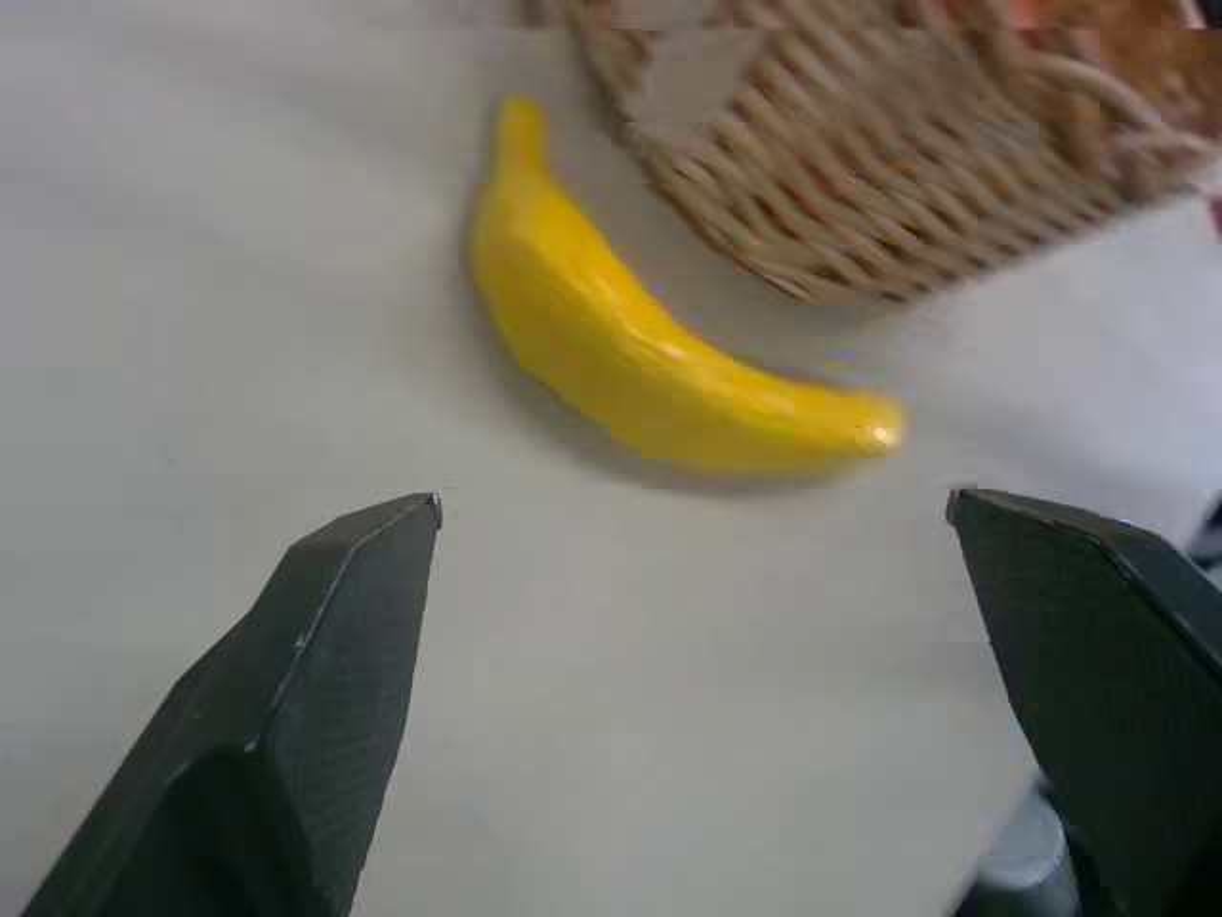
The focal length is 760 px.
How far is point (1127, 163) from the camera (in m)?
0.18
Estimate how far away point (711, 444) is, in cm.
19.5
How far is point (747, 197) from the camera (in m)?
0.22
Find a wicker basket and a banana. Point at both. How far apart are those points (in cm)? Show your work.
Wicker basket: pixel (867, 148), depth ≈ 19.6 cm
Banana: pixel (579, 319), depth ≈ 17.7 cm
Difference in the image plane ≈ 8.9 cm
Depth difference = 19.6 - 17.7 = 1.9 cm
Total distance = √(difference in the image plane² + depth difference²) = √(8.9² + 1.9²) = 9.1 cm
